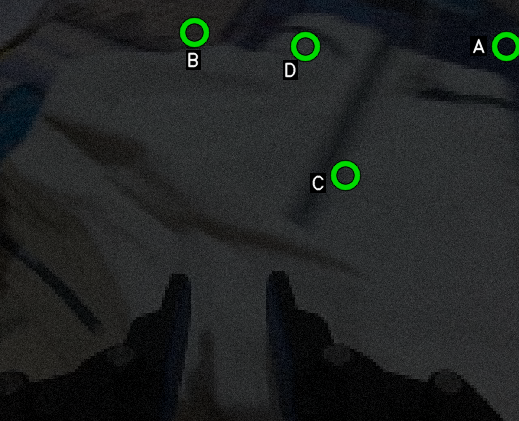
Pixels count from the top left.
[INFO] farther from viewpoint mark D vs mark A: mark A
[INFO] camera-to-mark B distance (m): 0.37
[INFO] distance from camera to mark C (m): 0.21
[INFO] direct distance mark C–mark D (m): 0.11
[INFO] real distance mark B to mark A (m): 0.37
